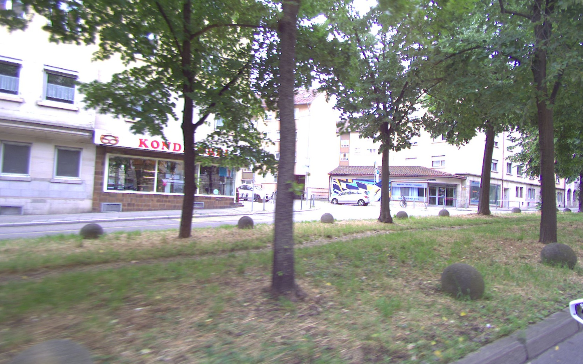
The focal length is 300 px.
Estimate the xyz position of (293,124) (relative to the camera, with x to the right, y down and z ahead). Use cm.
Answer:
(3, -66, 360)

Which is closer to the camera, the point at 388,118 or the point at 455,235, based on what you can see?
the point at 455,235

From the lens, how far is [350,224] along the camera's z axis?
9316 millimetres

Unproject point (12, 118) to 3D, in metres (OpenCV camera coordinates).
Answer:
(-11.95, -2.60, 12.95)

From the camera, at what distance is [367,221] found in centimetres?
1061

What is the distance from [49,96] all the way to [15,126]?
1859mm

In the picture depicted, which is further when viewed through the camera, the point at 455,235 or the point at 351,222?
the point at 351,222

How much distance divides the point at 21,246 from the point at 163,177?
15136 mm

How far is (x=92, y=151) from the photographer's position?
15.0 metres

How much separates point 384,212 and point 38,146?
15.7m

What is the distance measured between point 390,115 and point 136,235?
8.49m

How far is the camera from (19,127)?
1319 cm

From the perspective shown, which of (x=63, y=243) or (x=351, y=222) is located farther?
(x=351, y=222)

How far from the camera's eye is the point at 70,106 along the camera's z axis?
45.8ft

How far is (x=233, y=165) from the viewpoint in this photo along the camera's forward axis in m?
8.02

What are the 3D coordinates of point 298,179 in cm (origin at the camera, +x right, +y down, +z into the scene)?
(9, -3, 361)

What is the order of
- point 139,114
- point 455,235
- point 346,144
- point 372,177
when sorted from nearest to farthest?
1. point 139,114
2. point 455,235
3. point 372,177
4. point 346,144

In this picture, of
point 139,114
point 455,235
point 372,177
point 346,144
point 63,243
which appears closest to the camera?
point 139,114

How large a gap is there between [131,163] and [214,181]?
5.55m

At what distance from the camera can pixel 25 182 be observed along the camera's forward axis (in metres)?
13.7

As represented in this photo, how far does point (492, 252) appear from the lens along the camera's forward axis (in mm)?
5860

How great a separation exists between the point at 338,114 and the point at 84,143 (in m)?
13.7

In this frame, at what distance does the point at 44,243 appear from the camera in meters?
6.33
